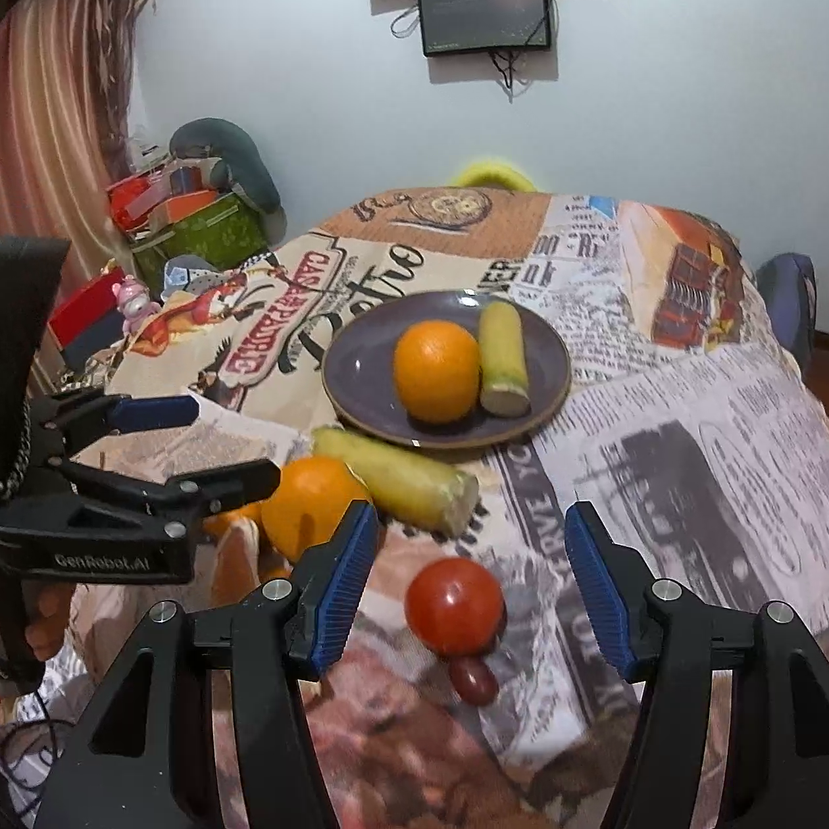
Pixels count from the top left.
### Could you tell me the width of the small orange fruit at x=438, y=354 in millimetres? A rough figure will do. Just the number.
54

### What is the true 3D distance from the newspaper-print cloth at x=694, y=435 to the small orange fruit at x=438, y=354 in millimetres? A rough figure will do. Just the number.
191

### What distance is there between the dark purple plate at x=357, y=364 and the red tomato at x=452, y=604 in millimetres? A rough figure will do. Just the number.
215

